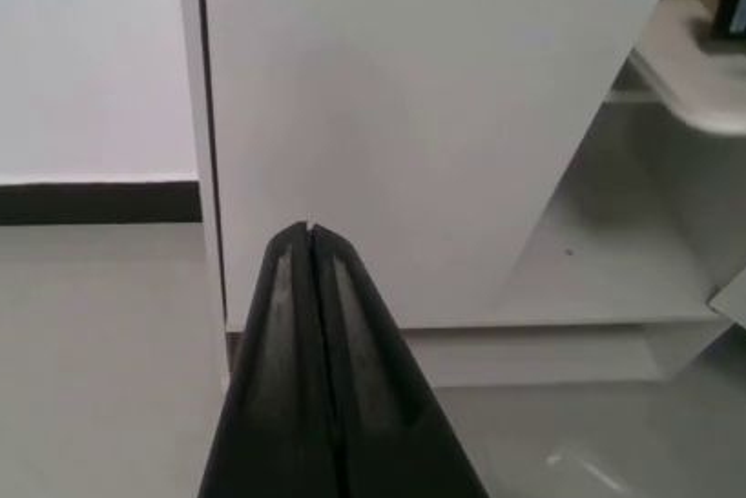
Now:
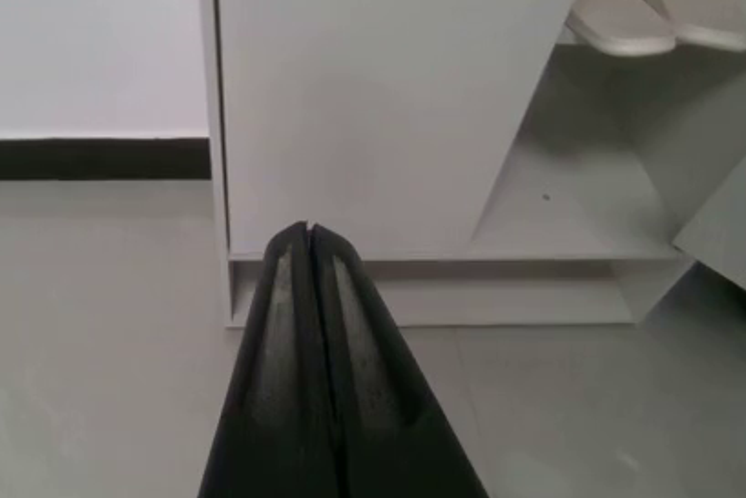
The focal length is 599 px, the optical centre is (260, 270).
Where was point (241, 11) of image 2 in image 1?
[230, 85]
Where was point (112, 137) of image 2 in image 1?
[98, 182]
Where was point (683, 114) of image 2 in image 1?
[722, 164]
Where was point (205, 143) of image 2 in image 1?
[197, 184]
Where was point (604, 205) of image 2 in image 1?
[634, 261]
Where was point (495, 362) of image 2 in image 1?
[514, 428]
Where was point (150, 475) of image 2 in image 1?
out of view
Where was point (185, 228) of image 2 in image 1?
[177, 279]
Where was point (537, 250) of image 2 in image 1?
[561, 316]
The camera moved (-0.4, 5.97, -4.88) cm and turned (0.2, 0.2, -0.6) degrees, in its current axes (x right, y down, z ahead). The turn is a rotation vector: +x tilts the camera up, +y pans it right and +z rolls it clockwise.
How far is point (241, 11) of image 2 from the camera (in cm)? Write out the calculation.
In image 1: (230, 85)
Lens distortion: small
Without the rotation = (230, 85) rotated by (-0.2, -0.2, 0.6) degrees = (230, 87)
Disparity in y = 87 - 11 = 76 px
Pixels from centre = 87 - 270 = -183 px
Depth = (focal length * move down - pixels from centre * move ahead) / disparity = (599 * 5.97 - (-183) * (-4.88)) / 76 = (3576.03 - 893.04) / 76 = 2682.99 / 76 = 35.3 cm
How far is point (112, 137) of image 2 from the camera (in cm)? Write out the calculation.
In image 1: (98, 182)
Lens distortion: small
Without the rotation = (98, 182) rotated by (-0.2, -0.2, 0.6) degrees = (97, 182)
Disparity in y = 182 - 137 = 45 px
Pixels from centre = 182 - 270 = -88 px
Depth = (focal length * move down - pixels from centre * move ahead) / disparity = (599 * 5.97 - (-88) * (-4.88)) / 45 = (3576.03 - 429.44) / 45 = 3146.59 / 45 = 69.9 cm
